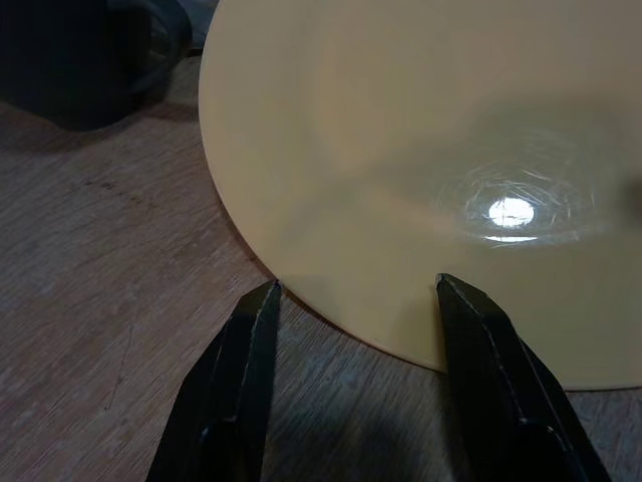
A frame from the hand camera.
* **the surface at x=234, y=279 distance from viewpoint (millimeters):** 126
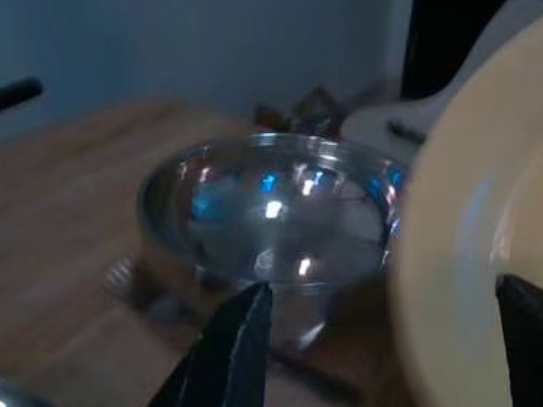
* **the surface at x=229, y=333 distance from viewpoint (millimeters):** 84
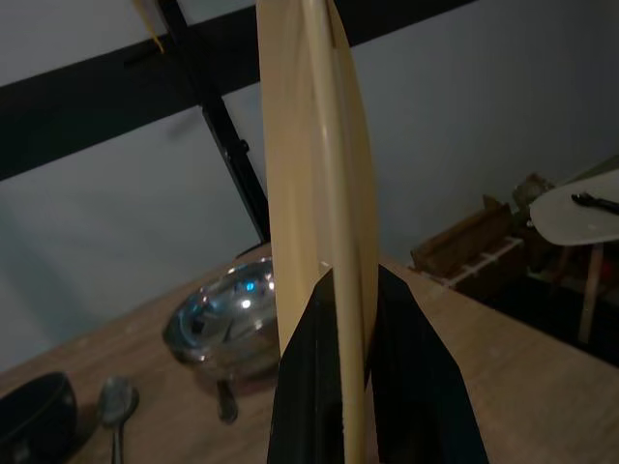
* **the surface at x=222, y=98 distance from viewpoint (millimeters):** 1063
